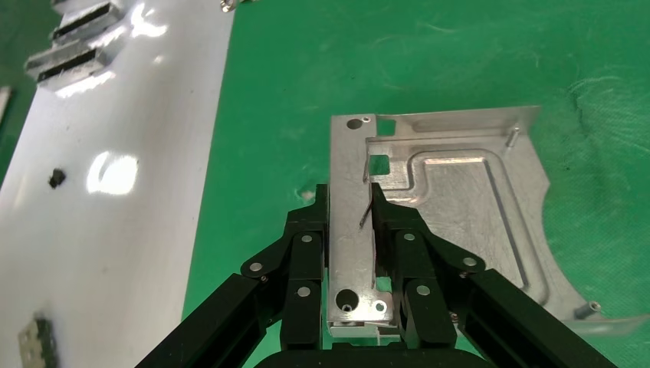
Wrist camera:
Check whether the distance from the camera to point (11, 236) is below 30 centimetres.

no

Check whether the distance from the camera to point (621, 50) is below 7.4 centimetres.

no

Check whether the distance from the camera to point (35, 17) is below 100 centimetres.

yes

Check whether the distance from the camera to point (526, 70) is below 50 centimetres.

yes

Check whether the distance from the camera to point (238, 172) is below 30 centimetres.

yes

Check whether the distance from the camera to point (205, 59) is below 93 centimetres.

yes

